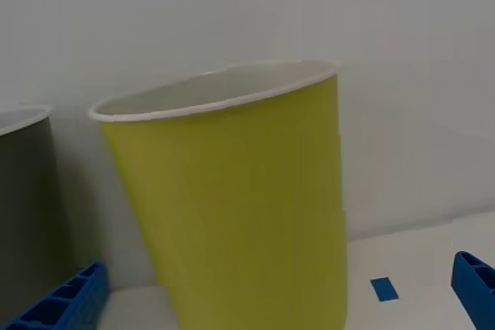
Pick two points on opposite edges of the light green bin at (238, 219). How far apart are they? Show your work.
Physical size ≈ 16.3 cm
Edge pixels: (148, 249), (341, 196)
Size in pixels = √((341 − 148)² + (249 − 196)²) = 200 px
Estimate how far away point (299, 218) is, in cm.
34.8
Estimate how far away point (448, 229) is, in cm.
55.0
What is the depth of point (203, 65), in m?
0.487
